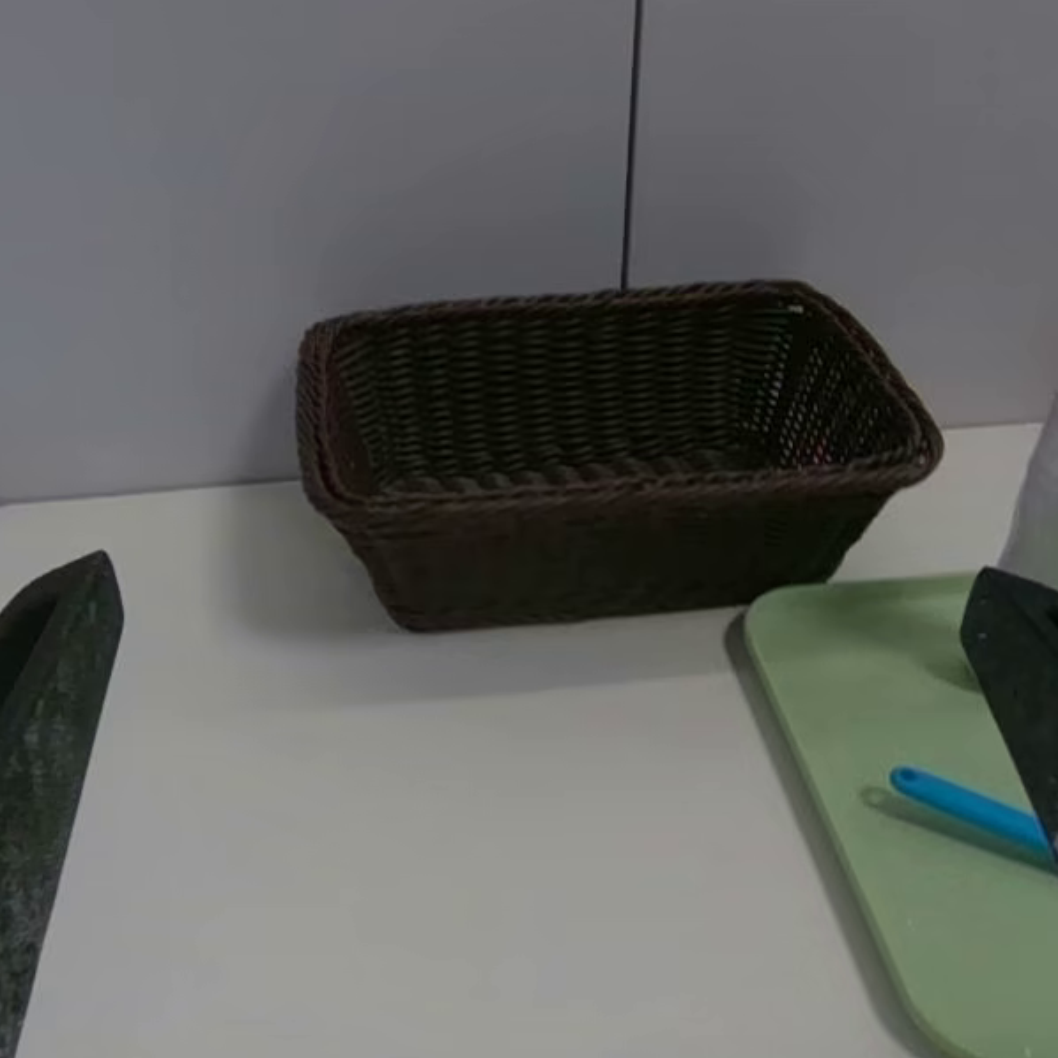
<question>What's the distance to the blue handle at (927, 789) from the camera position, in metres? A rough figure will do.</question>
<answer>Around 0.46 m.</answer>
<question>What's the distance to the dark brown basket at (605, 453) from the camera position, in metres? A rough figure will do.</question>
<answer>Around 0.68 m.</answer>
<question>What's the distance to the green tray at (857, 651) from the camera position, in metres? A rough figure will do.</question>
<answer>Around 0.56 m.</answer>
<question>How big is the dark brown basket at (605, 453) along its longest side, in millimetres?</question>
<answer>around 293 mm</answer>
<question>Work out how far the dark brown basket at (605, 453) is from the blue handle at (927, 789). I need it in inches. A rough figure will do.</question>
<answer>Close to 12 in.</answer>
